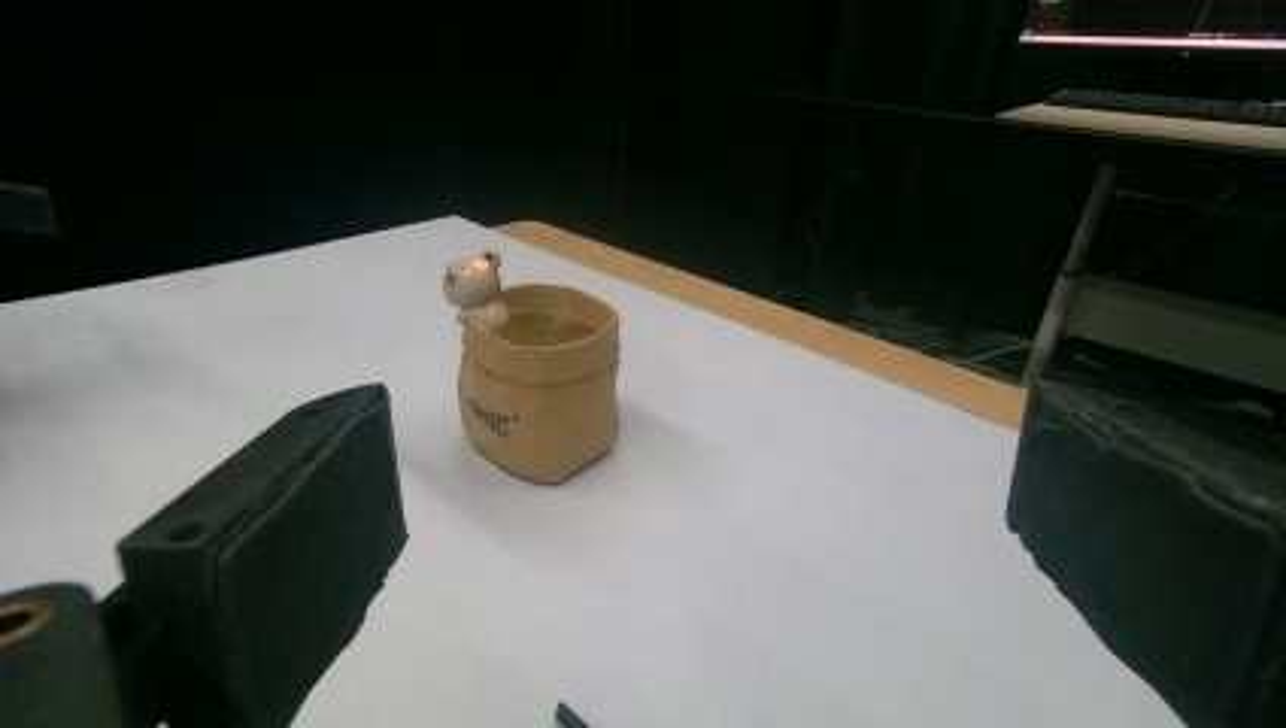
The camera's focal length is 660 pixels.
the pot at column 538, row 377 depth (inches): 12
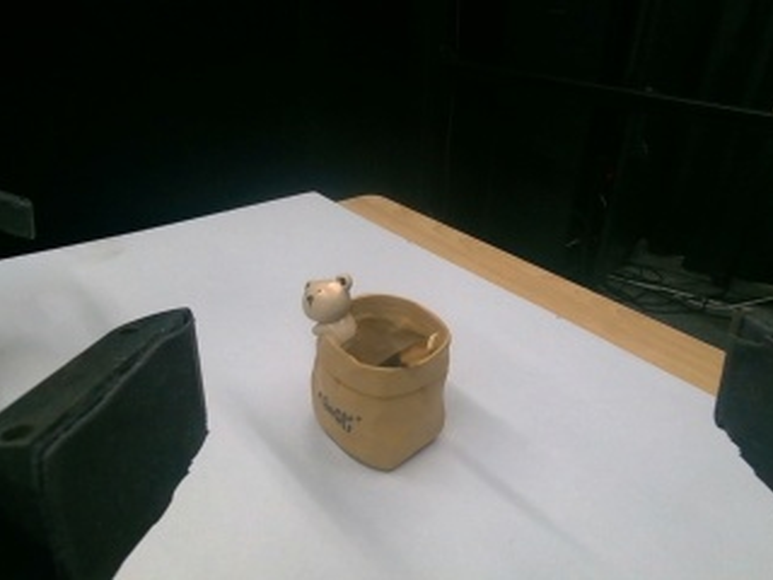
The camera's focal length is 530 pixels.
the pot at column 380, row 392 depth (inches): 11
